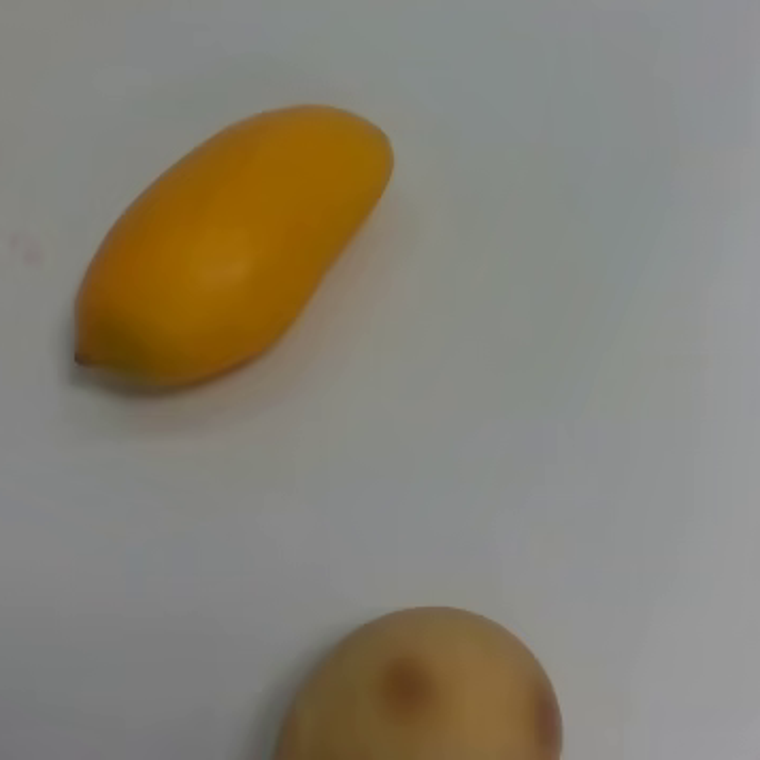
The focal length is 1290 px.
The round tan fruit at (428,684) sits 8.2 in from the gripper's fingertips.
